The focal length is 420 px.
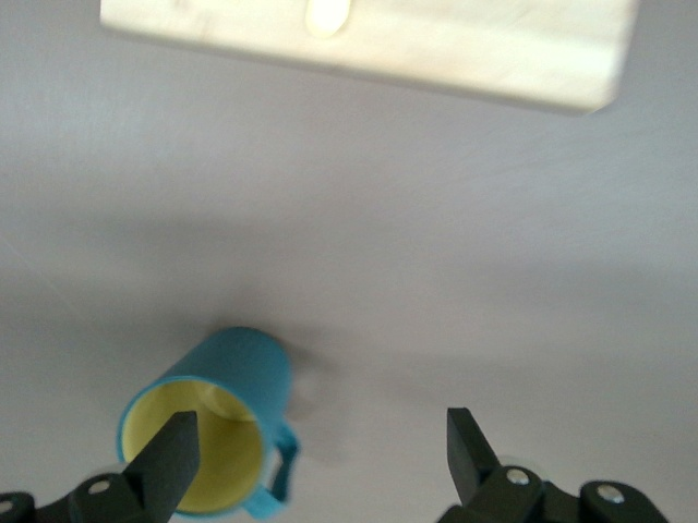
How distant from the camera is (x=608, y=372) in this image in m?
0.307

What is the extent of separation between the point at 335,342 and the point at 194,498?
12.9 cm

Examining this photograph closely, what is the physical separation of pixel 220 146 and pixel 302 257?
9.2 centimetres

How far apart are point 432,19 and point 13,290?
34.0 centimetres

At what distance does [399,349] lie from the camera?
30.6 centimetres

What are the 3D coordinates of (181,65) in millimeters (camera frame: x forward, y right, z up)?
(271, -110, 128)

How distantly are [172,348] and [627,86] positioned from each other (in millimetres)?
359

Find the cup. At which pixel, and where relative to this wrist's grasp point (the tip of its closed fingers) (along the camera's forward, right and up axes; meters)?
(213, 430), offset (0.118, -0.082, -0.053)

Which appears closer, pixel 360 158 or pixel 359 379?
pixel 360 158

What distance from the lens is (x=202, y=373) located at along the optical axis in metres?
0.224

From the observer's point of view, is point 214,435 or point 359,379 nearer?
point 214,435

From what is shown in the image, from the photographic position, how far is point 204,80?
27.2 cm

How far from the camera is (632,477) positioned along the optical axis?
0.315 meters

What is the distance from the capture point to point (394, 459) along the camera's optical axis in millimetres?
320

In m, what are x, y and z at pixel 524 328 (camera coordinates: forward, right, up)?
(0.303, 0.124, -0.047)

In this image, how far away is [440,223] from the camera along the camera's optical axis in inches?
11.47

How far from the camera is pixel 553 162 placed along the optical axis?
284mm
